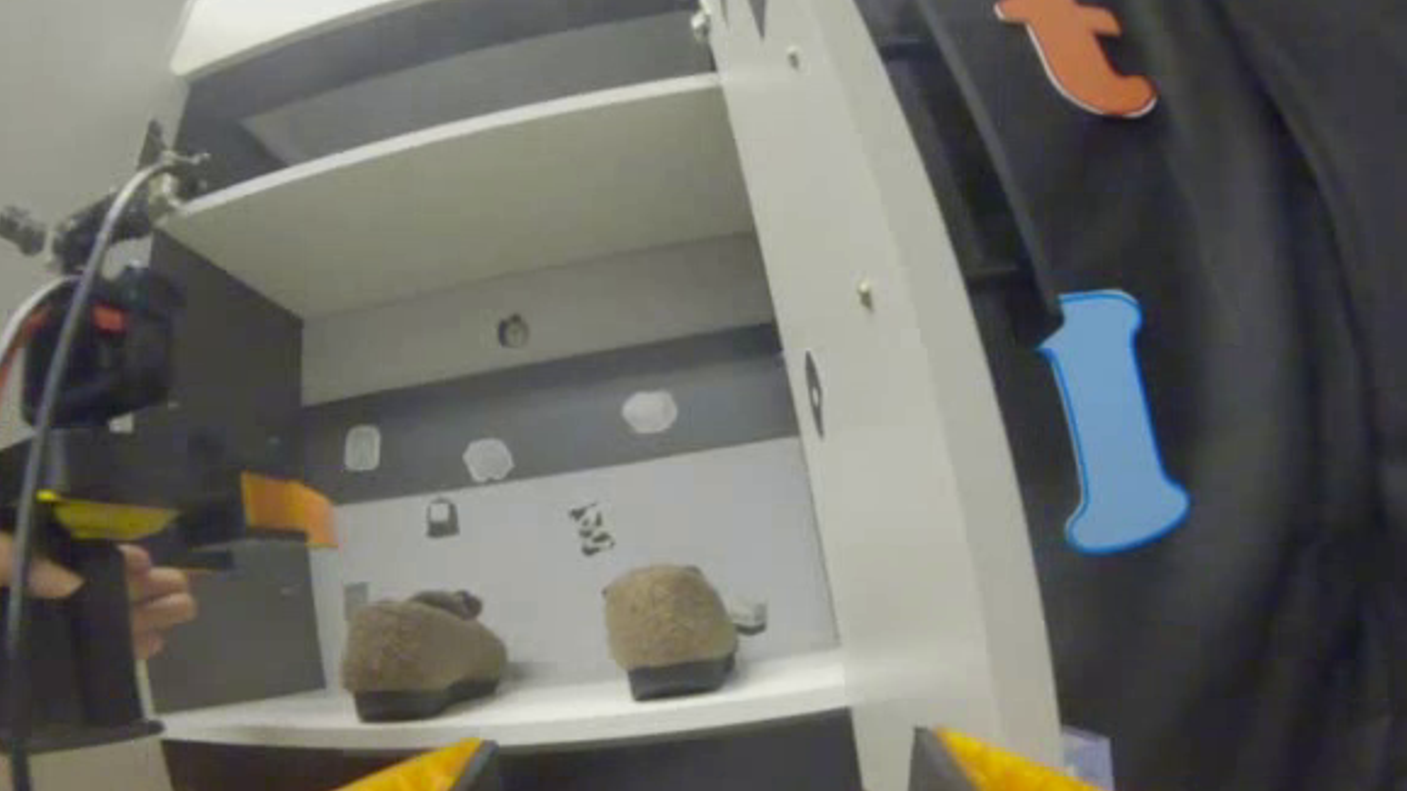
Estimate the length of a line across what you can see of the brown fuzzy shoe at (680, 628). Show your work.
True size ≈ 7.1 cm
Opposite edges: (610, 637), (733, 623)
Apparent size = √((733 − 610)² + (637 − 623)²) = 124 px
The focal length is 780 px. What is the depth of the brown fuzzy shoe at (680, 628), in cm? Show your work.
Depth = focal length × true size ÷ apparent size = 780 × 7.1 ÷ 124 = 44.7 cm
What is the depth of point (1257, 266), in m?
0.757
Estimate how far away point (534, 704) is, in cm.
47.1
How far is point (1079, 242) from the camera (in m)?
0.792
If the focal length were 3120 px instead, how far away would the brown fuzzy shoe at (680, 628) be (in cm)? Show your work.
Depth = focal length × true size ÷ apparent size = 3120 × 7.1 ÷ 124 = 178.6 cm
